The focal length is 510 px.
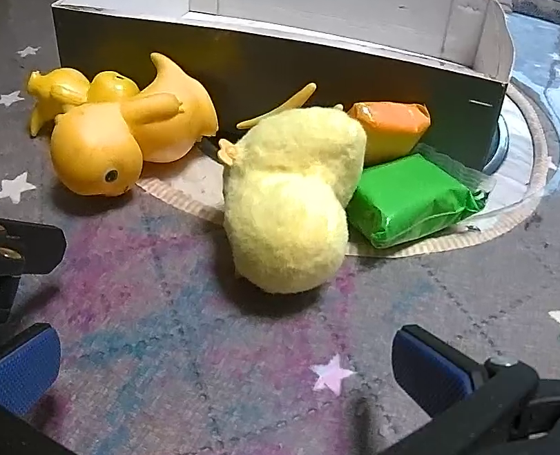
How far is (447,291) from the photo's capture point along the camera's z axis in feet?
0.72

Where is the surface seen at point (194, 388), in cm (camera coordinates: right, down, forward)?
(-3.0, 5.9, 17.8)

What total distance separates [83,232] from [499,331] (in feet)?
0.64

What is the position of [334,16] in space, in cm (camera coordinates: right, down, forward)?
(5.1, -18.3, 42.1)

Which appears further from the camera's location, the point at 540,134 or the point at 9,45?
the point at 9,45

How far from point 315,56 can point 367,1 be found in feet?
0.63

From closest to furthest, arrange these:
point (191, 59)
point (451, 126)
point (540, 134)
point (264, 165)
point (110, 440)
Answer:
point (110, 440)
point (264, 165)
point (451, 126)
point (191, 59)
point (540, 134)

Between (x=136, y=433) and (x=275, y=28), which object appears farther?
(x=275, y=28)

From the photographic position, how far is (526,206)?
0.881 ft

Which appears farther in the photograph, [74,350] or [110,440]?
[74,350]

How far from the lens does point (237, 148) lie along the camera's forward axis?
0.21 meters

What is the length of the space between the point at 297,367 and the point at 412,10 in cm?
32.6

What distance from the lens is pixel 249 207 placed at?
0.628 feet

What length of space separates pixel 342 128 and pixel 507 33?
0.18 m

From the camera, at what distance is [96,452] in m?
0.15

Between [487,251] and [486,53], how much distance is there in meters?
0.19

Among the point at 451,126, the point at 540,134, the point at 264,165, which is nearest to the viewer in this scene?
the point at 264,165

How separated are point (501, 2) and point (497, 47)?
1.36 meters

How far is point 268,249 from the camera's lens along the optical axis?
18.4cm

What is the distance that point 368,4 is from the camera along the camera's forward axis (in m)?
0.40

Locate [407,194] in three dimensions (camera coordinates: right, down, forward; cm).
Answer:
(5.8, -1.5, 22.7)

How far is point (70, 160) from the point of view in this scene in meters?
0.22

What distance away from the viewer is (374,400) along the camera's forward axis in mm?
178
